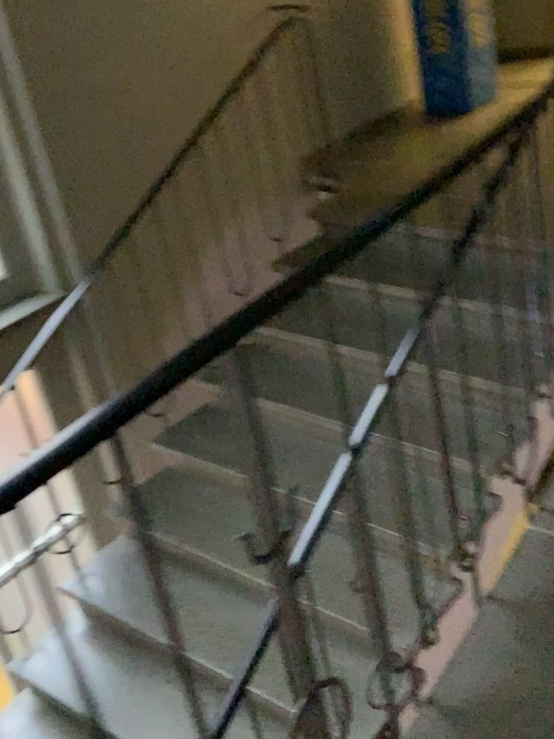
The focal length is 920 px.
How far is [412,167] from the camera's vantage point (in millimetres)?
4756

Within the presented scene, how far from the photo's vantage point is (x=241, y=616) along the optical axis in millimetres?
3452

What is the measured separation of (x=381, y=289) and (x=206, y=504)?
1.17 meters

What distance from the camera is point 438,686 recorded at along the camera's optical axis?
181cm

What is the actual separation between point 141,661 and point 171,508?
0.65 meters

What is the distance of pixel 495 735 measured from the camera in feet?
5.52

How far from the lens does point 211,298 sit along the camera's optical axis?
445 cm

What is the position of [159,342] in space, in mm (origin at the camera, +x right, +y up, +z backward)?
(-548, 129, -4349)

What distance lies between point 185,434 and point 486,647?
2.43 m

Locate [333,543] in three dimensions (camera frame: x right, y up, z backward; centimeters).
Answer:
(18, -54, -295)

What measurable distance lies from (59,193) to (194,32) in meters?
1.16

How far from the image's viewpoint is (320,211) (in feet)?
15.2

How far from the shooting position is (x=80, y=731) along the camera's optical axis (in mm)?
3614

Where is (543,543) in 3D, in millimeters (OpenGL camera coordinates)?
(600, -390, -2088)

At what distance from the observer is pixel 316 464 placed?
3.49 m

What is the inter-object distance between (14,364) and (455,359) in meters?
1.88

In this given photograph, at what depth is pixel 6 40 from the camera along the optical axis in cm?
373

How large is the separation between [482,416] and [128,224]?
1.95 m
